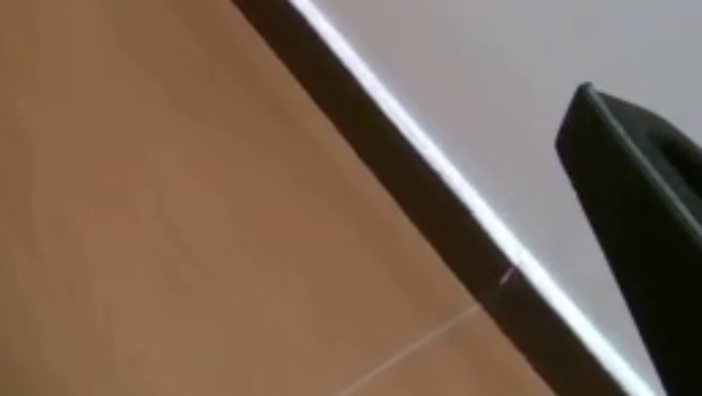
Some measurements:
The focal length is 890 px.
**Please estimate how far the point at x=86, y=320 lies from the point at x=184, y=293. (Unit: millimetres)**
89

**what depth is the point at x=468, y=176 at
(Unit: millimetres)**
758

**At what distance from the camera does the point at x=94, y=116 appear? (Unit: millimetres)**
847

**Any idea how far the point at x=304, y=326 is from the point at x=255, y=326? (Unit: millimetres)**
42

**The point at x=279, y=167 — depth? (Unit: millimetres)**
855

